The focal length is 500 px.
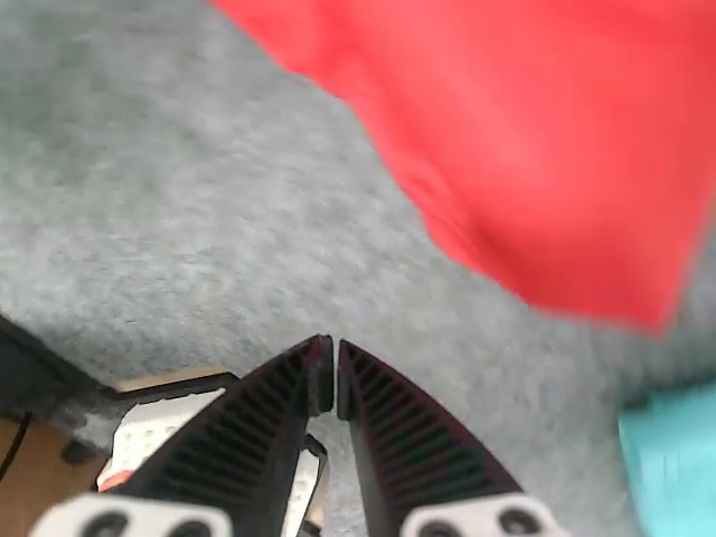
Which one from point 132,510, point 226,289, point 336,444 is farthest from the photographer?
point 336,444

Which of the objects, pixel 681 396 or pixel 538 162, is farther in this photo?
pixel 681 396

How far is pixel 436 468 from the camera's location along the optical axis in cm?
8.8

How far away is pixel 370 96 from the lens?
7.25 inches

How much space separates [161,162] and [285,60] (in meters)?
0.064

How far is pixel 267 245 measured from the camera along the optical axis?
0.213 m

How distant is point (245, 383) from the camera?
109 millimetres

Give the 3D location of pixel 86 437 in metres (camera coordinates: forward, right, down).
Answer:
(0.261, -0.146, 0.087)

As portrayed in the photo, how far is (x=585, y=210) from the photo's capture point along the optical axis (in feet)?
0.622

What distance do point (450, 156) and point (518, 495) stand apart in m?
0.132

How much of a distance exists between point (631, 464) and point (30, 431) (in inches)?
11.92

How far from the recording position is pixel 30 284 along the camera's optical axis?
224mm

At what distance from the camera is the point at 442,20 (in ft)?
0.560

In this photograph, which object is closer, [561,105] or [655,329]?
[561,105]

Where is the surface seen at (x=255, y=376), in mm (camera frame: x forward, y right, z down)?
(112, -25, 24)

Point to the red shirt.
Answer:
(537,134)

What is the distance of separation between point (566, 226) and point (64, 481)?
277mm

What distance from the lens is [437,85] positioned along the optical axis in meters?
0.177
